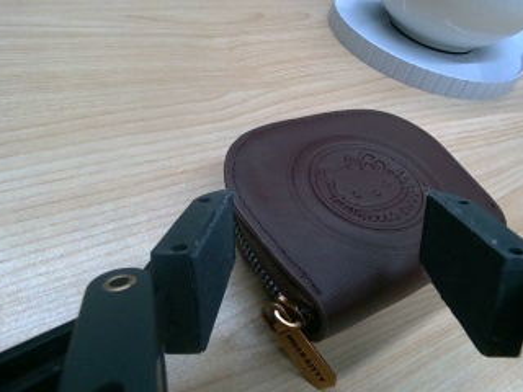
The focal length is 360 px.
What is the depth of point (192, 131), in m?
0.18
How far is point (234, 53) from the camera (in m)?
0.23
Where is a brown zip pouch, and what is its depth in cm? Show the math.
Position in the image: (334, 173)
Opposite edges: (250, 131), (406, 294)
Apparent size = sqrt((406 - 250)^2 + (294 - 131)^2) = 226 px
True size: about 8.6 cm
Distance from the camera = focal length * true size / apparent size = 360 * 8.6 / 226 = 13.7 cm
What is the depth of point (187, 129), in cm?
18.0
